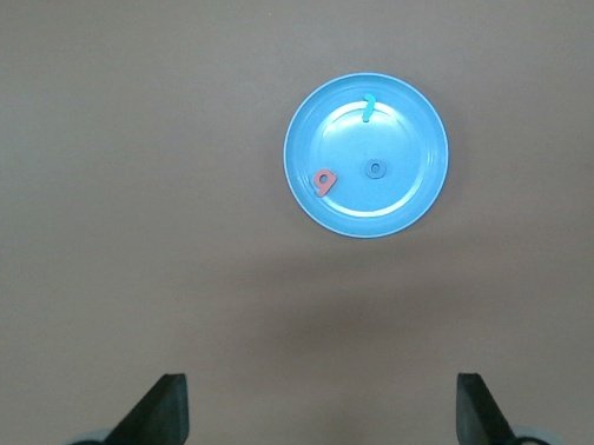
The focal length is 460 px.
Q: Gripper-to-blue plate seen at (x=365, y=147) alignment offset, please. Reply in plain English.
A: The in-plane displacement between the gripper axis and the blue plate amounts to 2.6 centimeters right and 10.5 centimeters up.
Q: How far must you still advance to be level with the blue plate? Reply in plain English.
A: Along the tool axis, the blue plate sits beyond the tool tip by 41.2 centimeters.
